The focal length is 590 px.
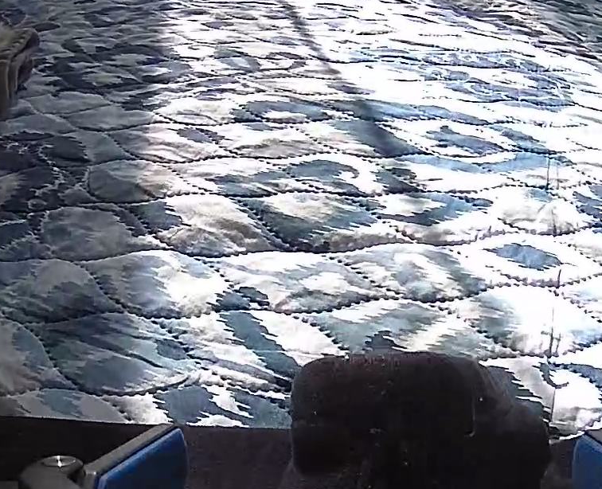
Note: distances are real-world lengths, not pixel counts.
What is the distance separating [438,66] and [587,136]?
157mm

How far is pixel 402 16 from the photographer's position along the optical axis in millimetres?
646

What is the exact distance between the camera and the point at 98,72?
1.600 ft

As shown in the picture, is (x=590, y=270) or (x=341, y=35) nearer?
(x=590, y=270)

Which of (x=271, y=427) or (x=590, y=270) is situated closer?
(x=271, y=427)

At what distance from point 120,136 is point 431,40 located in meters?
0.350

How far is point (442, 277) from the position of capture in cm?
29.2

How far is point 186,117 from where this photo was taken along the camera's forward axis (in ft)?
1.347

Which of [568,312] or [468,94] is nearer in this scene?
[568,312]

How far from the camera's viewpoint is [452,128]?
41.6cm

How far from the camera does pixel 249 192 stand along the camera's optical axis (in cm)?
34.0

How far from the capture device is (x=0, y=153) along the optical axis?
376 mm

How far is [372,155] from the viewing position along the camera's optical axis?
0.381 meters

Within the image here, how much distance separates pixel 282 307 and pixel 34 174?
0.197 metres

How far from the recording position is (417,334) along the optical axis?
0.262m

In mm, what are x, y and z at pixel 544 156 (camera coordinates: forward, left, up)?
(396, -172, 65)

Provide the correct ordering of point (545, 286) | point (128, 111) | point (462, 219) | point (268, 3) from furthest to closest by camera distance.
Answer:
point (268, 3)
point (128, 111)
point (462, 219)
point (545, 286)

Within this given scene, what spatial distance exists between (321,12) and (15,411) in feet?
1.798

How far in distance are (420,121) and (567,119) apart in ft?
0.446

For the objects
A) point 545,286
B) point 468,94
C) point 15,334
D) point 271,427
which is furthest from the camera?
point 468,94

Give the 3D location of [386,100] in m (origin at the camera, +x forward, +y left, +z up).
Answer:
(0.444, -0.064, 0.111)

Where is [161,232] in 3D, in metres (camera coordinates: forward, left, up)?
(0.310, 0.075, 0.007)
